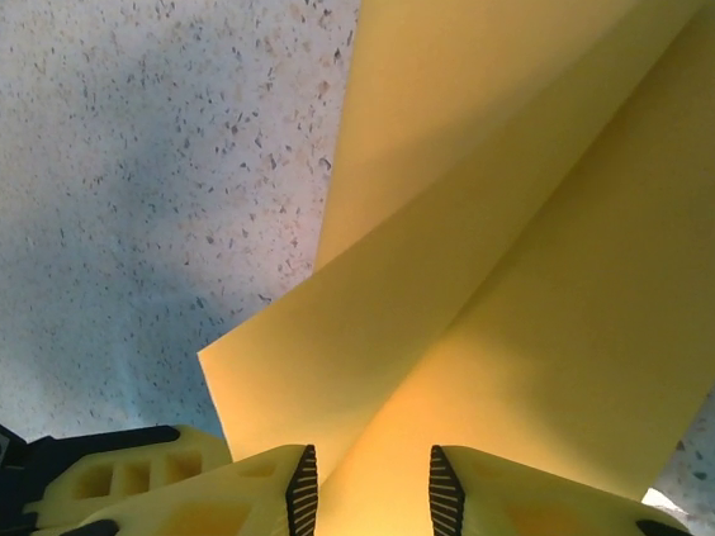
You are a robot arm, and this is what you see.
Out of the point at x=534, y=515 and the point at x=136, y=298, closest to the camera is the point at x=534, y=515.
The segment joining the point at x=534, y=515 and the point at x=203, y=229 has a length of 14.6 cm.
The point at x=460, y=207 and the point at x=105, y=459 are 11.7 cm apart.
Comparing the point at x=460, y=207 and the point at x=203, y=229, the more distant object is the point at x=203, y=229.
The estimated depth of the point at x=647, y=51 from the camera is 8.2 cm.
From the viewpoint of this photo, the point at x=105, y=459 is 13.6 cm away.
